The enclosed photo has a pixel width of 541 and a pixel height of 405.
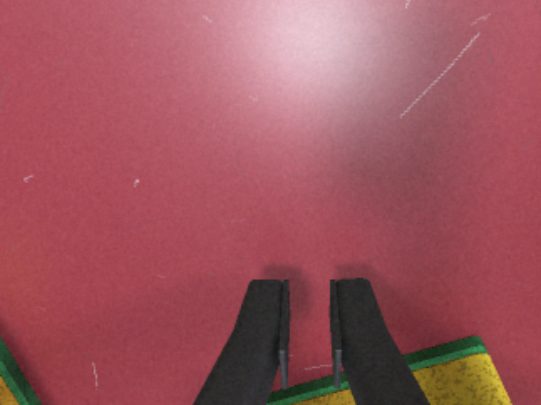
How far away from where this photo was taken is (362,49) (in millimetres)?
89

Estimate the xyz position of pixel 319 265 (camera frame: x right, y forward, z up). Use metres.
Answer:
(0.014, 0.120, -0.018)

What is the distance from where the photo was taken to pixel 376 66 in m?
0.091

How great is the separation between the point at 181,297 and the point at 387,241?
0.064 metres

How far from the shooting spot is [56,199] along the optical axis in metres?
0.115

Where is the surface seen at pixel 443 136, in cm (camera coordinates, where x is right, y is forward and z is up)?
(4.2, 9.8, 1.6)

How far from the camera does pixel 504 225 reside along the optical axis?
0.109m

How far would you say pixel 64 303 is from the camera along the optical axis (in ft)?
0.441

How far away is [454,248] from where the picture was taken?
0.375 feet

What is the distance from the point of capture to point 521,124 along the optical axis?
0.095m

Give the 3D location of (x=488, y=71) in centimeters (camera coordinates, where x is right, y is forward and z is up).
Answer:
(4.9, 8.9, 2.9)

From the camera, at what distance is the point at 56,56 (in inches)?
3.77

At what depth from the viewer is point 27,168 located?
0.111 meters
